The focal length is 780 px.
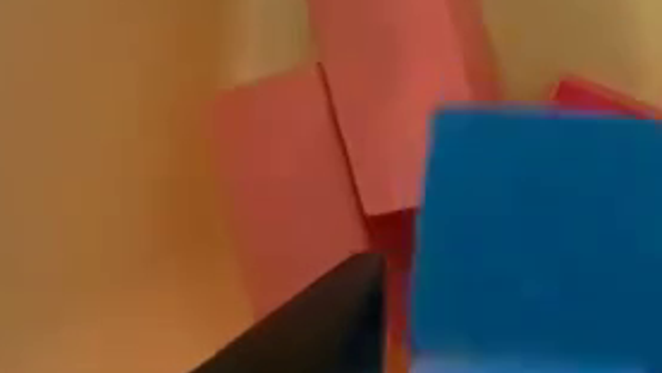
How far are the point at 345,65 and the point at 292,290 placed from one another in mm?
48

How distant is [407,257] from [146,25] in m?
0.071

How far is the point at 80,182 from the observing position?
155 millimetres

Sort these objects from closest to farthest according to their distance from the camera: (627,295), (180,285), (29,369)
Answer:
(627,295), (29,369), (180,285)

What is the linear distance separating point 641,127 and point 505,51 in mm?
88

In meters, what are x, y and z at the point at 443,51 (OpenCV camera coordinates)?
(0.021, -0.025, 0.141)

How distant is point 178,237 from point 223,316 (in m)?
0.020

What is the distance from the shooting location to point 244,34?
7.38 inches

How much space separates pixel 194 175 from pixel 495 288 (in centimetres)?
11.1

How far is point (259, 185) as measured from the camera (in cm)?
16.3

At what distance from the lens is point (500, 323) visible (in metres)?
0.079

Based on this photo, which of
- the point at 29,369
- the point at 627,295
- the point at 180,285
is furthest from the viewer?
the point at 180,285

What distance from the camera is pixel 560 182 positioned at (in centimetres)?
8.2

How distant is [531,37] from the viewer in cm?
16.5

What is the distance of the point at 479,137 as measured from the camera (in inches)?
3.37

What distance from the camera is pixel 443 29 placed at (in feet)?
0.461

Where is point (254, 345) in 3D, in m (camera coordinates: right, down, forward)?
(-0.007, 0.015, 0.077)

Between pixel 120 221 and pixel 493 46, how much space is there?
0.086 metres

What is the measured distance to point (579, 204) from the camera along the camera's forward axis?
81 mm

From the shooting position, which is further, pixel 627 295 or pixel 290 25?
pixel 290 25

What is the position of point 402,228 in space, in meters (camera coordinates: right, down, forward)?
(0.015, 0.008, 0.157)

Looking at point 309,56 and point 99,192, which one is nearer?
point 99,192
